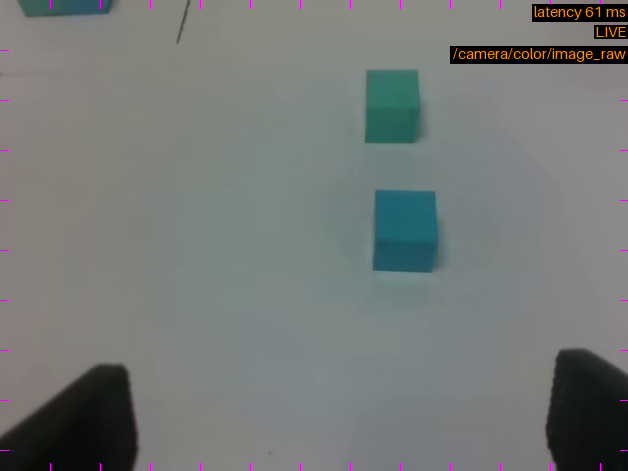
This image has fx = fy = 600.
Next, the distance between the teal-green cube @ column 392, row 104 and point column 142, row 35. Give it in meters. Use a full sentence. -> The straight-line distance between the teal-green cube @ column 392, row 104 and point column 142, row 35 is 0.264 meters.
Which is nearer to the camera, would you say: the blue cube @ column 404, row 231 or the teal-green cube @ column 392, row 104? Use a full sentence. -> From the camera's viewpoint, the closer of the blue cube @ column 404, row 231 and the teal-green cube @ column 392, row 104 is the blue cube.
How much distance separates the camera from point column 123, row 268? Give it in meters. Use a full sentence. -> Point column 123, row 268 appears at a camera distance of 0.410 meters.
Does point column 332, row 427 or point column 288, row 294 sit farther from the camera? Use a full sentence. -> Ranking point column 332, row 427 and point column 288, row 294 by depth, the farther comes out as point column 288, row 294.
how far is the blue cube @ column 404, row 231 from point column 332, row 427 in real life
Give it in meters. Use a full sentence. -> Measured point to point, point column 332, row 427 and the blue cube @ column 404, row 231 are 0.127 meters apart.
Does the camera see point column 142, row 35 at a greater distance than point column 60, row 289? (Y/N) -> Y
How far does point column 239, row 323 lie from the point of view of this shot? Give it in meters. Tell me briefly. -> The depth at point column 239, row 323 is 0.383 meters.
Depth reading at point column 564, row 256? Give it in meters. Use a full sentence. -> The z-distance from the camera to point column 564, row 256 is 0.408 meters.
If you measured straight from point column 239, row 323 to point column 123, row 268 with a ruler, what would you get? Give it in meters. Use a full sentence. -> Measured in 3D, the distance from point column 239, row 323 to point column 123, row 268 is 0.093 meters.
